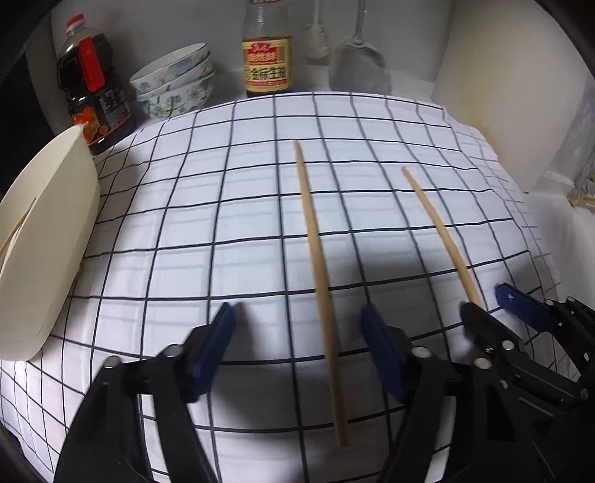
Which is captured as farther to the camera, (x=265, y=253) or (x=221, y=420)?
(x=265, y=253)

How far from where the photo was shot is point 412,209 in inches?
6.51

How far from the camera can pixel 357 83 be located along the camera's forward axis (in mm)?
237

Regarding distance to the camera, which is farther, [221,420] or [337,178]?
[337,178]

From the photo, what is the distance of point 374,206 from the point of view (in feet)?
0.546

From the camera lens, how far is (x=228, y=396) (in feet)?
0.323

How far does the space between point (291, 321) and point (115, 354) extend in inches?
4.83

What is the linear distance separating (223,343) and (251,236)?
76mm

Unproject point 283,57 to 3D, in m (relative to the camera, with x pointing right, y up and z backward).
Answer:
(-0.018, 0.237, -0.208)

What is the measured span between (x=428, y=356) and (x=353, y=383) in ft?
0.164

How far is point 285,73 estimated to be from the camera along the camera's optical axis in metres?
0.230

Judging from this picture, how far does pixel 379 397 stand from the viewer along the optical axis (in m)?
0.098

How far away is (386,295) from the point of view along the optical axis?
0.129 metres

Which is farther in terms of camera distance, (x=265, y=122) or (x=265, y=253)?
(x=265, y=122)

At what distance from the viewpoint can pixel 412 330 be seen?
0.117 meters

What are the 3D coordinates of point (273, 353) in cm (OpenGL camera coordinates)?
(-1.3, -5.6, -11.2)

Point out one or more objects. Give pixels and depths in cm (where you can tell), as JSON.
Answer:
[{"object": "cream container", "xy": [48, 252]}, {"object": "white board", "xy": [502, 93]}, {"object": "dark sauce bottle", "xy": [93, 89]}, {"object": "white checked cloth", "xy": [223, 223], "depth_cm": 15.7}, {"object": "soy sauce bottle", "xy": [266, 52]}]
